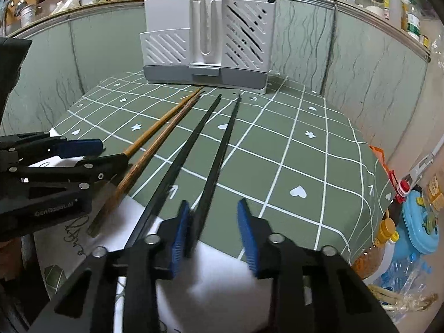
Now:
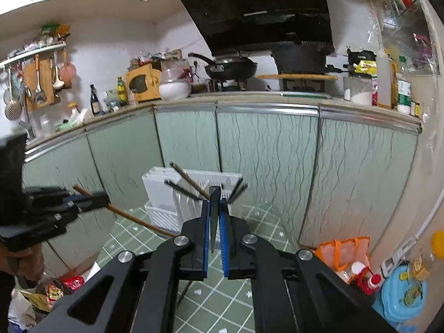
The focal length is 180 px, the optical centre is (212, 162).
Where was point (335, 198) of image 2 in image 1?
[349, 96]
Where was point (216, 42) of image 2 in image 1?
out of view
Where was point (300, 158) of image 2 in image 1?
[313, 45]
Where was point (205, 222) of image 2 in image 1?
on the gripper
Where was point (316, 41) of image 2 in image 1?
out of view
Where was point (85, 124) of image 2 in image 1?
[70, 10]
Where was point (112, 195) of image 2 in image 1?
[88, 90]
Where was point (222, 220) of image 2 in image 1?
on the gripper
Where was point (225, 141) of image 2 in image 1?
hidden
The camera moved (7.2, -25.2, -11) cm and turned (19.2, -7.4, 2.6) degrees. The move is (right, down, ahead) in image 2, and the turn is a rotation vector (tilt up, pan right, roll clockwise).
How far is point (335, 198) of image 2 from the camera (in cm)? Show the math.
Same point in image 1: (349, 96)
Lens distortion: too large to triangulate
Estimated depth: about 59.4 cm
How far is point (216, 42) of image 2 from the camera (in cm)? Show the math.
Same point in image 1: out of view, so can't triangulate
Estimated depth: about 110.1 cm
